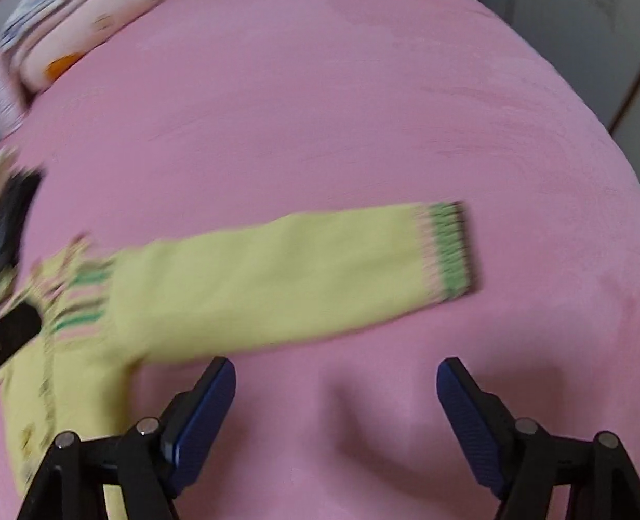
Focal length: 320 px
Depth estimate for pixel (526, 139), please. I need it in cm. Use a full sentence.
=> Pixel (526, 139) lies at roughly 21.9 centimeters from the camera.
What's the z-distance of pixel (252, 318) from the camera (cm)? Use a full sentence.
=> In camera coordinates, pixel (252, 318) has a depth of 21.1 centimeters.
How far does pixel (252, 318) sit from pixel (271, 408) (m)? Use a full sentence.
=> The Euclidean distance from pixel (271, 408) to pixel (252, 318) measures 0.062 meters.
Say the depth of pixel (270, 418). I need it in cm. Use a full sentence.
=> Pixel (270, 418) has a depth from the camera of 18.6 centimeters.
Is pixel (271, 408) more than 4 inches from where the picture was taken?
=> yes
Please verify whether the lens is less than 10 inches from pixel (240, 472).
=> yes
